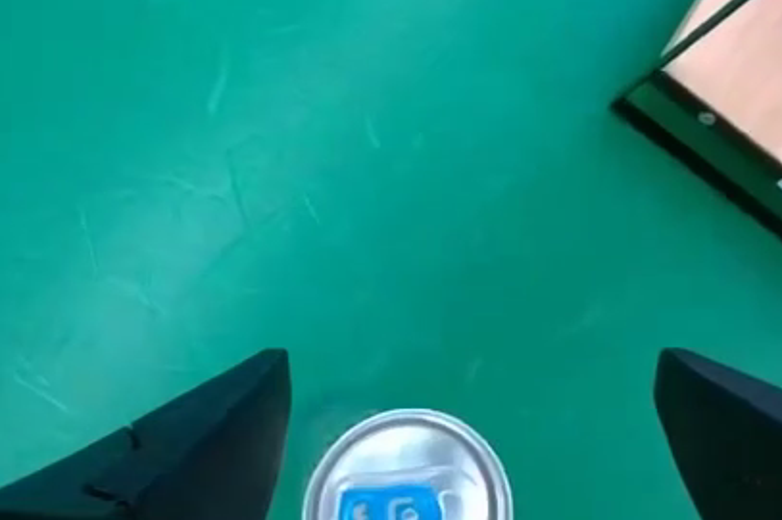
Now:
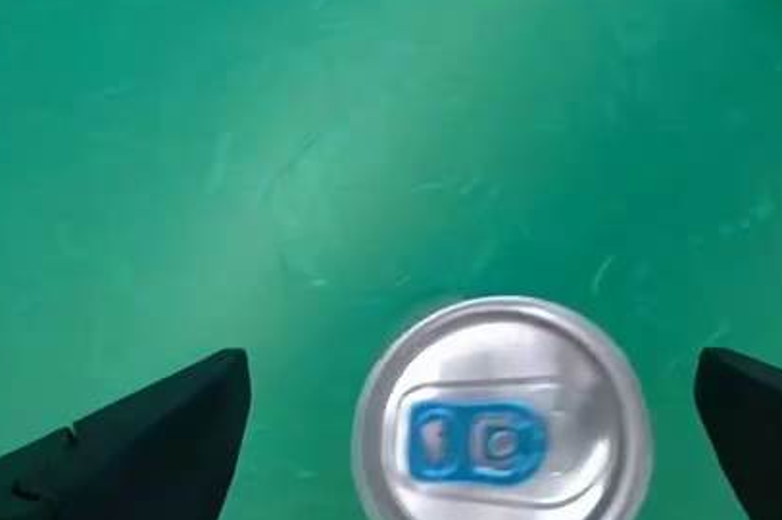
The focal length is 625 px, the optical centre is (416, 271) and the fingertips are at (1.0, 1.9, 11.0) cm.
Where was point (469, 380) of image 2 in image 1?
[384, 471]
